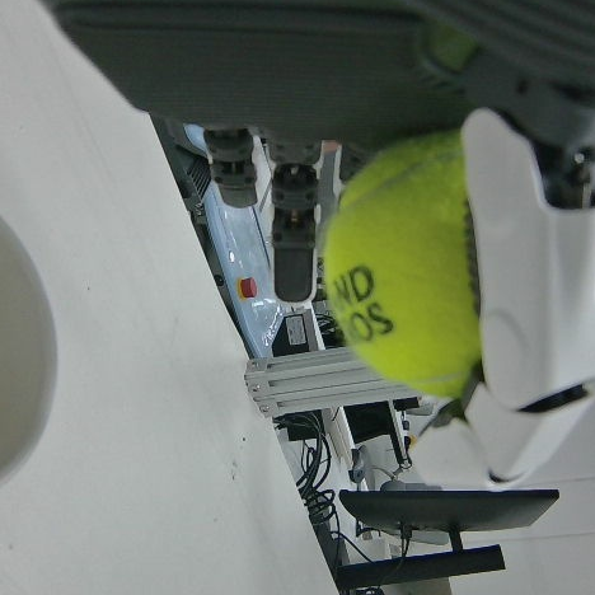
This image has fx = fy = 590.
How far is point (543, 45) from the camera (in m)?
0.061
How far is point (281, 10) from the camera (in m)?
0.074
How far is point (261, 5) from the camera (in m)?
0.074
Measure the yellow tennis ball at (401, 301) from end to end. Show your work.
Real size ≈ 4.4 cm
Edge pixels: (388, 149), (409, 385)
Apparent size = √((409 - 388)² + (385 - 149)²) = 237 px
